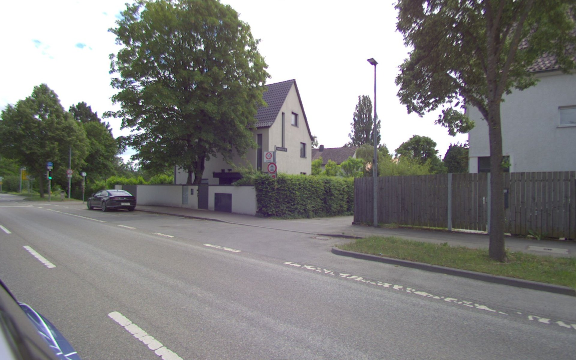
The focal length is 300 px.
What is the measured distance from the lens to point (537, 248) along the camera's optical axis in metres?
7.37

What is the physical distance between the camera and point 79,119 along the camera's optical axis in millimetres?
50417

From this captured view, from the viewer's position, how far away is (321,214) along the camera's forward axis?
66.6 feet

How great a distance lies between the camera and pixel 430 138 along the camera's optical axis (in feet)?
248

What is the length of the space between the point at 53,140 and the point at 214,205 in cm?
2674

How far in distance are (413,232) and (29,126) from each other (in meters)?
39.1

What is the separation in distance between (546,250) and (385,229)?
14.5 ft

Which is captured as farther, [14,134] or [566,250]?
[14,134]

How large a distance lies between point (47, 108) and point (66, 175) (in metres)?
7.76

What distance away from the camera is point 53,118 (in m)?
33.3

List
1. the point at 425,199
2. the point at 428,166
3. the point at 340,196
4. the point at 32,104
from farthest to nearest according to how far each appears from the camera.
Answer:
1. the point at 32,104
2. the point at 340,196
3. the point at 428,166
4. the point at 425,199

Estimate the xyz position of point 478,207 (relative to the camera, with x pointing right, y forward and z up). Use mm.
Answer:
(6190, 9521, -889)

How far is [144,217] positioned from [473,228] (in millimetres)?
15346

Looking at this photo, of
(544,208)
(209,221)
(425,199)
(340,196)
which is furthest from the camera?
(340,196)

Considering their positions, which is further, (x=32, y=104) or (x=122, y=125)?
(x=32, y=104)

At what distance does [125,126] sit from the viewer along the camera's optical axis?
19261 millimetres

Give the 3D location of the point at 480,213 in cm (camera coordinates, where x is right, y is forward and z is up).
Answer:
(622, 945, -106)

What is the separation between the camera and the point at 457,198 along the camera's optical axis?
9894 mm

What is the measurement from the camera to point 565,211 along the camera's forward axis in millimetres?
8176

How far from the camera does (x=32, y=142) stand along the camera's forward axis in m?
32.6

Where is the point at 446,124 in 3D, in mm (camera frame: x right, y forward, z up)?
(5157, 9473, 1663)

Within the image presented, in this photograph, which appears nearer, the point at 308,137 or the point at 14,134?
the point at 308,137

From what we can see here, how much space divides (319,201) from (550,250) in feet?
44.4
